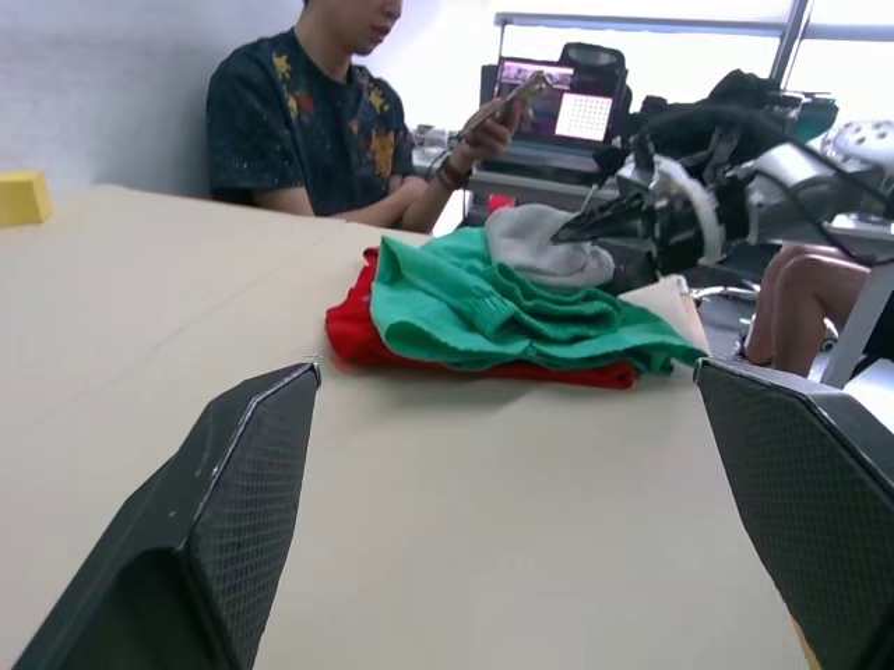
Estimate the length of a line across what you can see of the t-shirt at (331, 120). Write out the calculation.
Real size ≈ 35.8 cm
Edge pixels: (207, 128), (402, 117)
Size in the image = √((402 − 207)² + (128 − 117)²) = 195 px
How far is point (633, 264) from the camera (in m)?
0.436
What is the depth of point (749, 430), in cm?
8.4
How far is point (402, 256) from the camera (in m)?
0.429
